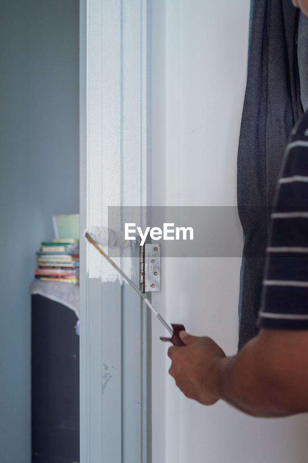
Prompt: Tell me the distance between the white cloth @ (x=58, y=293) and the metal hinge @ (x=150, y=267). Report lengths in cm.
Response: 68.6 centimeters.

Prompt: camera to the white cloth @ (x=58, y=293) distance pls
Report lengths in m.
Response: 1.589 meters.

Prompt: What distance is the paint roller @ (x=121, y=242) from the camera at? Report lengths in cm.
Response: 92.6 centimeters.

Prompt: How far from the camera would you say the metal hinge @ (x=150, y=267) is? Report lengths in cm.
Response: 99.6 centimeters.

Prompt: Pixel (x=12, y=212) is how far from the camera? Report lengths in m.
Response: 1.707 meters.

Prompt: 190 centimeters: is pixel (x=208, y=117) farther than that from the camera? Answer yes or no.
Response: No.

